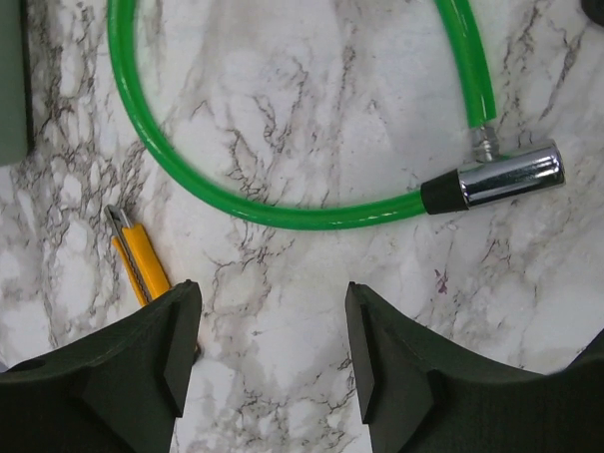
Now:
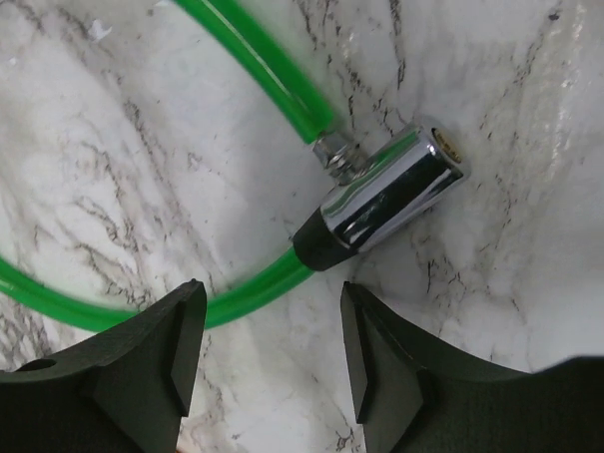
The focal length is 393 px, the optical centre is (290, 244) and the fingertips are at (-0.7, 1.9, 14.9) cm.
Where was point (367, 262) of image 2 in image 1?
[452, 225]
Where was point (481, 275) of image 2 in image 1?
[524, 262]
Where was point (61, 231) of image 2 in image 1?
[224, 113]
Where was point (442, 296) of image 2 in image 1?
[490, 268]
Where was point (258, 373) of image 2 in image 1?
[313, 283]
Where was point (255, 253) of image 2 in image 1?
[374, 189]
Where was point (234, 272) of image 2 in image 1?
[348, 196]
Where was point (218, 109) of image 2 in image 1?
[413, 81]
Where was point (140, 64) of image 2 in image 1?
[377, 28]
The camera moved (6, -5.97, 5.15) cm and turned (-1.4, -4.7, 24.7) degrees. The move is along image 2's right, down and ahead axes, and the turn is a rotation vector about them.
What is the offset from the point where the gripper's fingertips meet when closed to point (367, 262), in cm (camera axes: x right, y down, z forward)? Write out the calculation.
In image 1: (452, 225)
Lens distortion: small
Corrected for the turn = (452, 225) rotated by (1.4, 4.7, -24.7) degrees = (465, 139)
Disparity in y = 139 − 262 = -123 px
Pixels from centre = 139 − 244 = -105 px
Depth = (focal length × move down − pixels from centre × move ahead) / disparity = (393 × (-5.97) − (-105) × 5.15) / (-123) = (-2346.21 − (-540.75)) / (-123) = -1805.46 / (-123) = 14.7 cm
Right of the camera = (x − centre x) × depth / focal length = (367 − 290) × 14.7 / 393 = 2.9 cm
Down from the camera = (y − centre y) × depth / focal length = (262 − 244) × 14.7 / 393 = 0.7 cm
From the fingertips = (right, down, depth) − fingertips = (2.9, 0.7, 14.7) − (-0.7, 1.9, 14.9) = (3.6, -1.2, -0.2) cm
Between the fingers? maybe
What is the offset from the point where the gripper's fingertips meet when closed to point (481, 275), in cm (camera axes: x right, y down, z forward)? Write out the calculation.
In image 1: (524, 262)
Lens distortion: small
Corrected for the turn = (524, 262) rotated by (1.4, 4.7, -24.7) degrees = (553, 141)
Disparity in y = 141 − 275 = -134 px
Pixels from centre = 141 − 244 = -103 px
Depth = (focal length × move down − pixels from centre × move ahead) / disparity = (393 × (-5.97) − (-103) × 5.15) / (-134) = (-2346.21 − (-530.45)) / (-134) = -1815.76 / (-134) = 13.6 cm
Right of the camera = (x − centre x) × depth / focal length = (481 − 290) × 13.6 / 393 = 6.6 cm
Down from the camera = (y − centre y) × depth / focal length = (275 − 244) × 13.6 / 393 = 1.1 cm
From the fingertips = (right, down, depth) − fingertips = (6.6, 1.1, 13.6) − (-0.7, 1.9, 14.9) = (7.3, -0.8, -1.3) cm
Between the fingers? no
